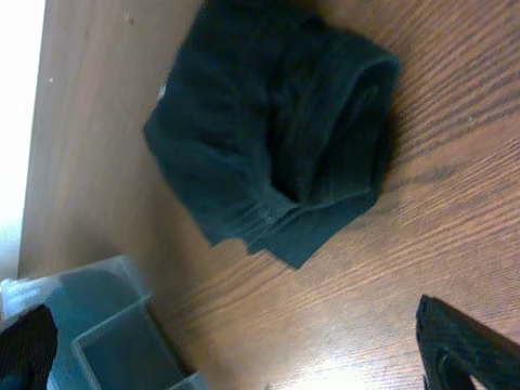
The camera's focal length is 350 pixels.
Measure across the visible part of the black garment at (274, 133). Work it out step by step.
Actual span ≈ 14.3 cm
Edge pixels: (226, 239), (324, 24)
Apparent span = √((324 − 226)² + (239 − 24)²) = 236 px
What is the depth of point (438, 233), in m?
0.170
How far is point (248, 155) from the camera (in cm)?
20.1
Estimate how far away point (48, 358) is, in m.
0.089
